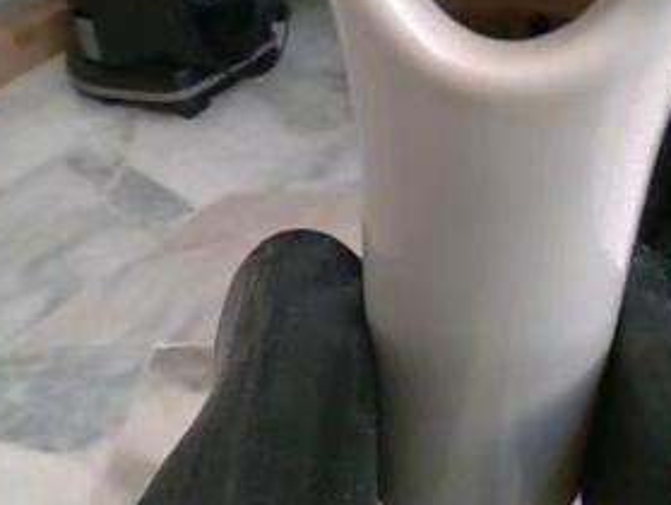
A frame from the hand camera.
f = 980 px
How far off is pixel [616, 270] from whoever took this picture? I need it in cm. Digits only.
7.2
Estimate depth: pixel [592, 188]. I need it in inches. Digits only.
2.5
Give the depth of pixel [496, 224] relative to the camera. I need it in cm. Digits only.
6.5
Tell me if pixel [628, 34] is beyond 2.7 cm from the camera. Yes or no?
Yes.
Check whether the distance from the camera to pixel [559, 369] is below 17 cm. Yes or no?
Yes.
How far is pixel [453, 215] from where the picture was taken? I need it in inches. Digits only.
2.6
